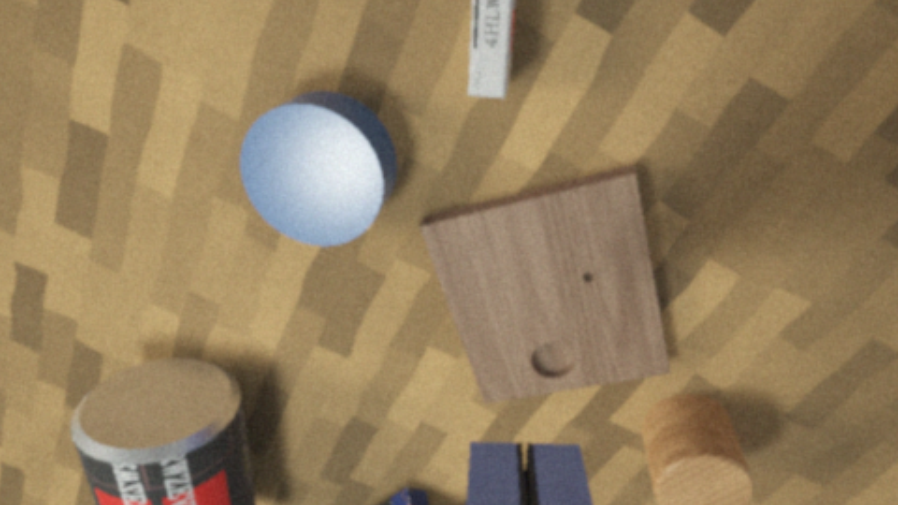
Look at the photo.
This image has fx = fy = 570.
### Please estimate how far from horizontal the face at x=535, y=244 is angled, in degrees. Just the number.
0

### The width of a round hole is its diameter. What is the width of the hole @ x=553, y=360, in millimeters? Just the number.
21

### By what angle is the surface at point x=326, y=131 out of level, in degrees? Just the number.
0

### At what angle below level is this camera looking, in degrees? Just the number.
63

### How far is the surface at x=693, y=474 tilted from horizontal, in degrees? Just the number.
0

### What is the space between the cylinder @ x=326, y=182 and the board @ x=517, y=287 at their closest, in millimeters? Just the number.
17

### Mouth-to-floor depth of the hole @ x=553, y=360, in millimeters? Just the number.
6

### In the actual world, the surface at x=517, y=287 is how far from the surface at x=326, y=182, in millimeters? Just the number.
92

